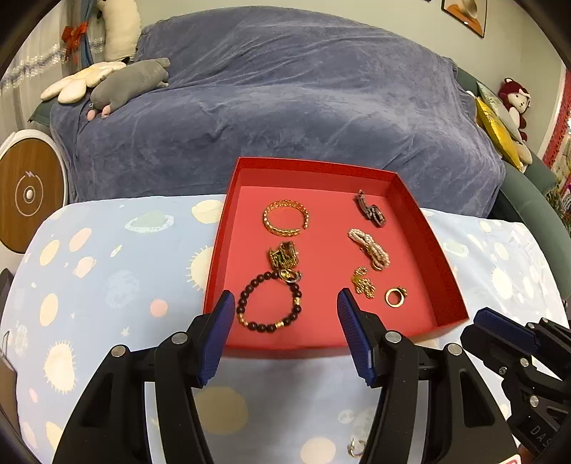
Has the spot at pixel (426, 175) got more than 40 cm of space between it and the camera?
Answer: Yes.
Which of the two, the spot at pixel (380, 128) or the spot at pixel (102, 235), is further from the camera?
Answer: spot at pixel (380, 128)
What depth does the camera see the spot at pixel (435, 174) at (cm)? No need to be exact. Digits only.
Answer: 73
Can you tell how far the spot at pixel (191, 136) is from the camera (cm)? No need to be exact. Digits only.
Answer: 64
how about the spot at pixel (282, 242), is it farther than 50 cm from the camera
Answer: No.
Camera distance of the spot at pixel (339, 111) (cm)? No need to be exact. Digits only.
Answer: 65
how far between the spot at pixel (191, 136) and the spot at pixel (426, 175)
[cm] No need to be exact. Digits only.
Answer: 89
